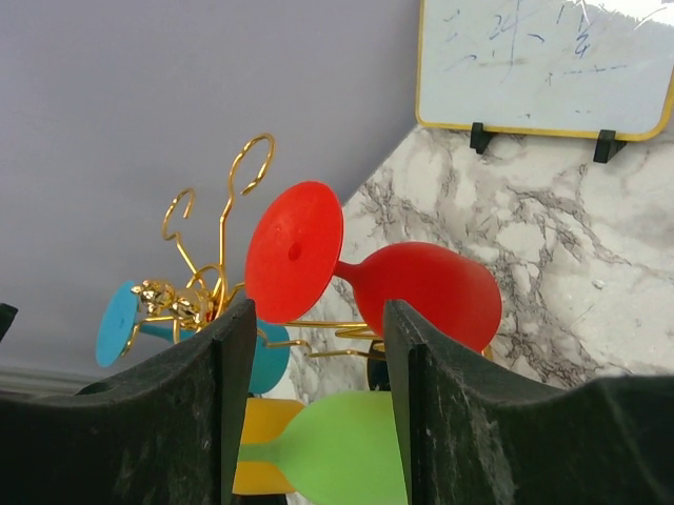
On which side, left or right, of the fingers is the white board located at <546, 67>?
right
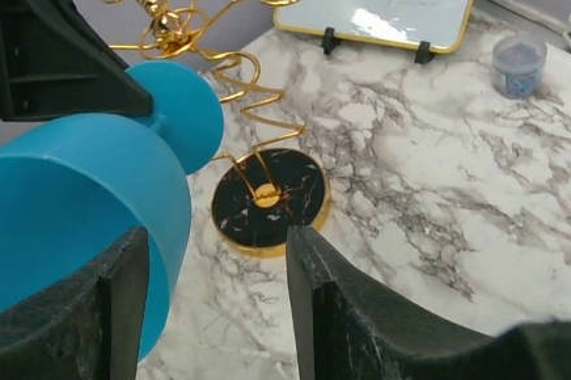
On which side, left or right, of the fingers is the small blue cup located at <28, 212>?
left
